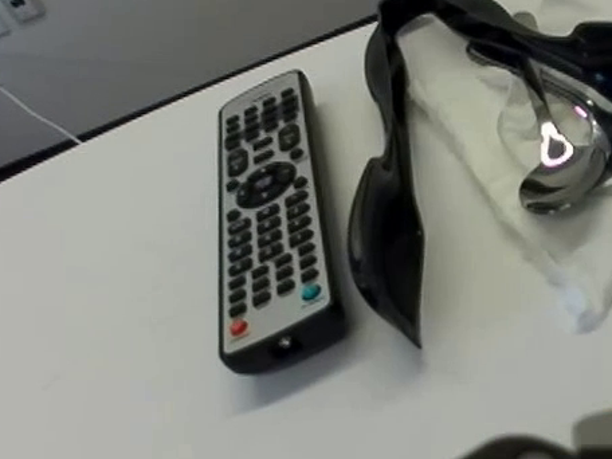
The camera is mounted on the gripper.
further back: the point at (447, 420) or the remote at (274, 223) = remote at (274, 223)
sensor-to-point at (230, 434) distance (cm) = 37.5
the remote at (274, 223) ↔ the point at (230, 434) distance (cm) = 9.8
